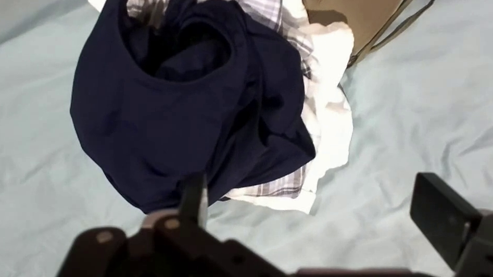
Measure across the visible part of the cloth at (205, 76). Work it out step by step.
True size ≈ 20.6 cm
Endpoints: (71, 97), (300, 62)
Size in the image = √((300 - 71)² + (97 - 62)²) = 232 px
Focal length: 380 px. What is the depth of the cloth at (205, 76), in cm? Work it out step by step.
Distance = focal length · true size / size in the image = 380 · 20.6 / 232 = 33.7 cm
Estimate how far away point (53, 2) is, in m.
0.523
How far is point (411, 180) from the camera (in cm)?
58.4
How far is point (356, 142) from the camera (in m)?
0.566
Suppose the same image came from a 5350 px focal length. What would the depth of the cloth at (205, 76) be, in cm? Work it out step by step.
Distance = focal length · true size / size in the image = 5350 · 20.6 / 232 = 475.0 cm
